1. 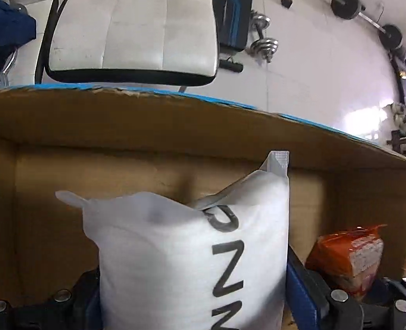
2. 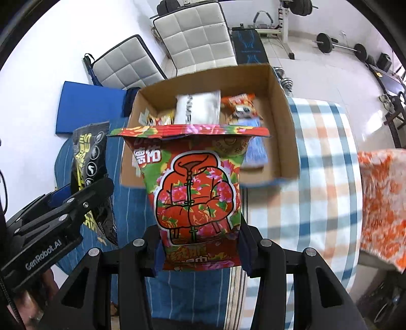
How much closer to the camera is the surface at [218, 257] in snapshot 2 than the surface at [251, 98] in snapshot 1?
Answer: 38.6 inches
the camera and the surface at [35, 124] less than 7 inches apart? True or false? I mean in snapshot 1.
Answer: true
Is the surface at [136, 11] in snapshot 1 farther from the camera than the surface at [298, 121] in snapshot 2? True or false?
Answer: true
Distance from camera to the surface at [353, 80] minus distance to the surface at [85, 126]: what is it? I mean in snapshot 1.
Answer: 50.4 inches
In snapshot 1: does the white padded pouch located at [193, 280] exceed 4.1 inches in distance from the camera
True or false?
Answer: false
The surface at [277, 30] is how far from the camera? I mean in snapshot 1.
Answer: 46.4 inches
